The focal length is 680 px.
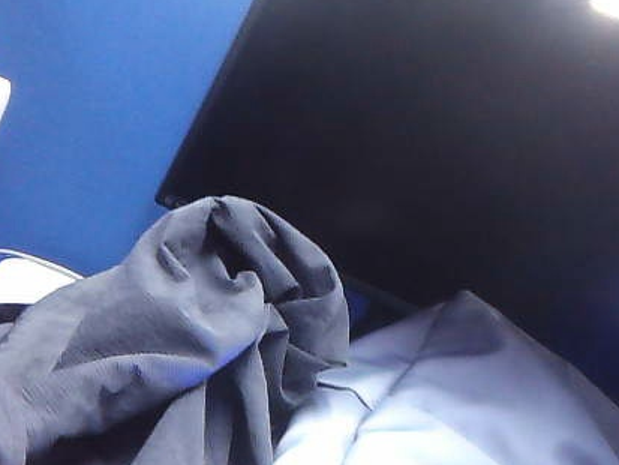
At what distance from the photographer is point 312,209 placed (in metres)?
0.65

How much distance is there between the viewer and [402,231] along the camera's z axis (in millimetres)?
674

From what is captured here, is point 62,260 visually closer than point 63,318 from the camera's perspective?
No

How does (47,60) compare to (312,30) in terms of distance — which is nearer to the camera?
(312,30)

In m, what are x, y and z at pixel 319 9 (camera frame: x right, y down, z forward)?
(0.009, -0.197, 0.597)

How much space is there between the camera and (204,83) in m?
0.75

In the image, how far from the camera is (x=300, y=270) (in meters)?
0.42

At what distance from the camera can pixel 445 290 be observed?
2.302 ft

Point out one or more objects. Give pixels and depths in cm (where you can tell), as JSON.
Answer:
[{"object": "large black screen", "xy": [487, 119], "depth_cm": 65.6}, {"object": "darker gray top panel", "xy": [442, 446]}]

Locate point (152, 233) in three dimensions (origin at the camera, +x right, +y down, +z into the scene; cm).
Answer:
(-8.7, 0.0, 38.2)

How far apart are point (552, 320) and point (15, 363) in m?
0.57

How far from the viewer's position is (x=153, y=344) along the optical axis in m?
0.34

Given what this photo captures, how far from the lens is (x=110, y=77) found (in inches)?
28.59

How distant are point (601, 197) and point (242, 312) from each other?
0.48 meters

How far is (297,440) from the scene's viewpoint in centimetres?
42.8

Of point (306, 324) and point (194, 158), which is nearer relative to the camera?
point (306, 324)

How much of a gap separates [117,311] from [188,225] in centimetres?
6.4

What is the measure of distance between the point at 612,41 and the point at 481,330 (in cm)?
32.3
